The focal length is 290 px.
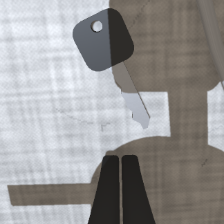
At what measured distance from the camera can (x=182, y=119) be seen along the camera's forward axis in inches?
4.47

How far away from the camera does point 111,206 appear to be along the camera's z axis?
8.3 centimetres

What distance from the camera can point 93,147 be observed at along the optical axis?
11.8 centimetres

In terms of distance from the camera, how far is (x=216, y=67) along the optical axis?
10.3 cm

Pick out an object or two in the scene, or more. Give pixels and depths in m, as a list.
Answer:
- key (111, 55): 0.100 m

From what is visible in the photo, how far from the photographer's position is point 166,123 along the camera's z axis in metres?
0.114

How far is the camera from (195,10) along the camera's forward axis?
0.098 meters

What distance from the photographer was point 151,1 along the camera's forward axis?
0.319ft
